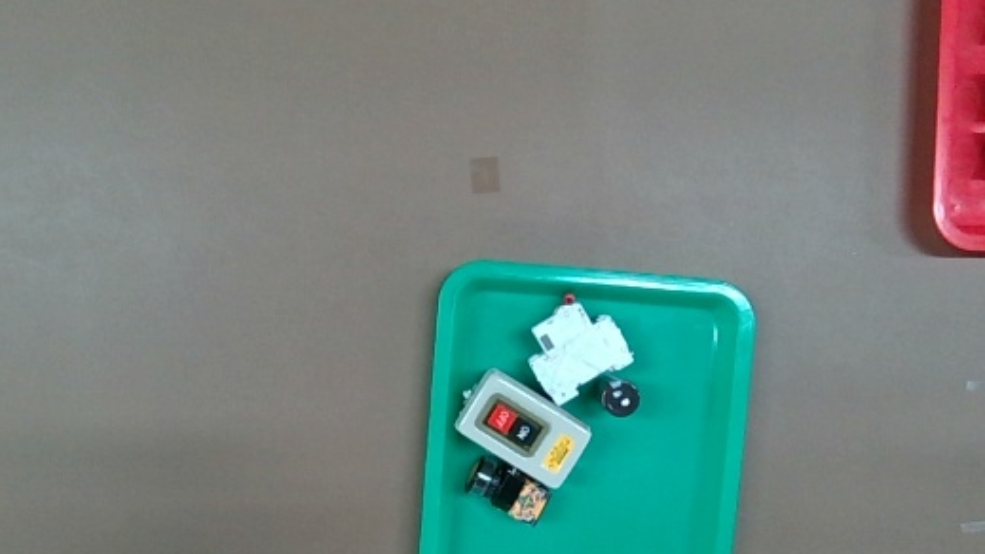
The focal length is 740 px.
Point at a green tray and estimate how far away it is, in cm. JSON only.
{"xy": [631, 545], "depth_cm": 64.2}
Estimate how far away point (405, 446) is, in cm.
63.5
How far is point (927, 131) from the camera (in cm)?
62.6
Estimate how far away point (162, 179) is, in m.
0.614
